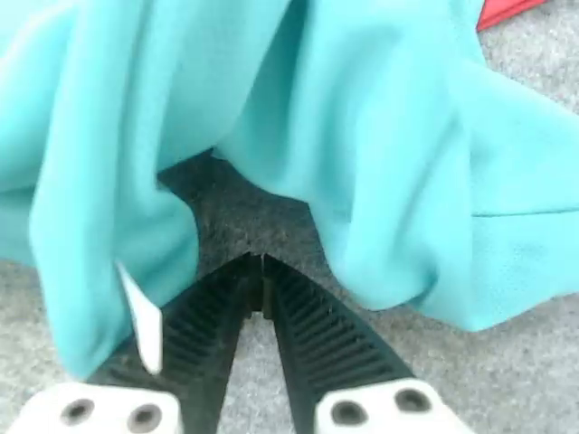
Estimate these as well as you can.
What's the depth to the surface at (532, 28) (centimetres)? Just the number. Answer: 13.9
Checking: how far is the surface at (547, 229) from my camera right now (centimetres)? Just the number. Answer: 11.9
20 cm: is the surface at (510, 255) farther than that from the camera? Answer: Nope
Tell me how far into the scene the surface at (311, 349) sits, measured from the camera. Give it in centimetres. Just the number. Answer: 9.1
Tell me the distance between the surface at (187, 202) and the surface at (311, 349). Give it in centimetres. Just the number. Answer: 7.0
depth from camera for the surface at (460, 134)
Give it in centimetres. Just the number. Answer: 11.6
